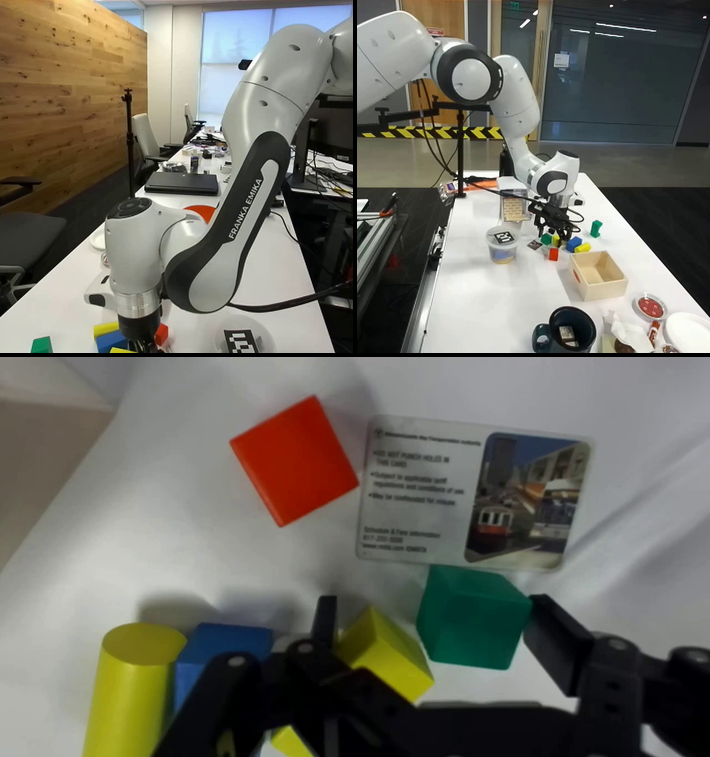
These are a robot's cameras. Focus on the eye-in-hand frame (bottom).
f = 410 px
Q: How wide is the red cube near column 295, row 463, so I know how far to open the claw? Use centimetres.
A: 2.8
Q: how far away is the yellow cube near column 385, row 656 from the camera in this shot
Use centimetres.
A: 14.3
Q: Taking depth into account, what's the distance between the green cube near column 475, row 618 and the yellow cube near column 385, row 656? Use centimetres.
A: 3.4
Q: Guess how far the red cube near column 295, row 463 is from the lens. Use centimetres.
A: 11.8
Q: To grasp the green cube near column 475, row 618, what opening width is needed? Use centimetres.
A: 4.0
